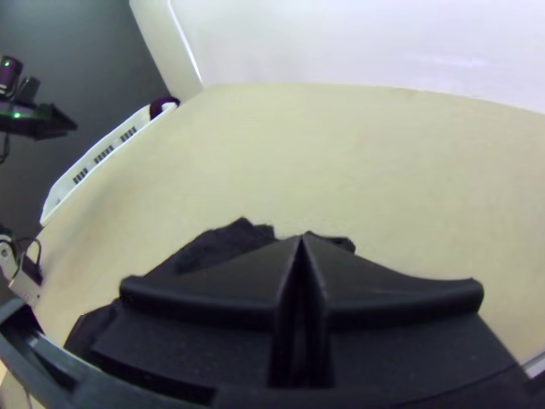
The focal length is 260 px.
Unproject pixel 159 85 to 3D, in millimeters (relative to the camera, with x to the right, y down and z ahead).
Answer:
(-749, -731, 1430)

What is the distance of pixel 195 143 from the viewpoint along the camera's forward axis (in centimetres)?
43.7

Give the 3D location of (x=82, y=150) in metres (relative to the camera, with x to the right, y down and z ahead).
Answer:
(-1.135, -0.270, 1.207)

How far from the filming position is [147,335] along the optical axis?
3.8 centimetres

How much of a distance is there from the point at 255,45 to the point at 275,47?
82mm

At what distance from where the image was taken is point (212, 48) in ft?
2.644

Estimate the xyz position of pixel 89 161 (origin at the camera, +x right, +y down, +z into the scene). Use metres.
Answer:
(-0.747, -0.143, 0.853)

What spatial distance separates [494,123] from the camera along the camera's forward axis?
21.1 centimetres

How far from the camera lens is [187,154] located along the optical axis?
420 mm

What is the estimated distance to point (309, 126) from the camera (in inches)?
13.38

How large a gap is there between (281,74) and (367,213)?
59.2 centimetres

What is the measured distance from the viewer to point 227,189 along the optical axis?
30.6 centimetres

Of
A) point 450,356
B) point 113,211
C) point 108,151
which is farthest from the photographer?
point 108,151

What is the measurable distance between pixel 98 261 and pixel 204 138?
0.272m

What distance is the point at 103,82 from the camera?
1163mm

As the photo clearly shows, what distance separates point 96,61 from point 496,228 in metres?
1.732

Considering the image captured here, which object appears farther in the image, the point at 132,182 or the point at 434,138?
the point at 132,182

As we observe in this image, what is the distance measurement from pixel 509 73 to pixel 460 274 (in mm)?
380

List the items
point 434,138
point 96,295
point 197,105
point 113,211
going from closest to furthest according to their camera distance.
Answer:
point 434,138
point 96,295
point 113,211
point 197,105

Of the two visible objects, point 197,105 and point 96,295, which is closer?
point 96,295

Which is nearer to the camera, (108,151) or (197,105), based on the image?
(197,105)

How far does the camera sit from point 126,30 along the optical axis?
111.9 centimetres

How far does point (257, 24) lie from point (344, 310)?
0.739m
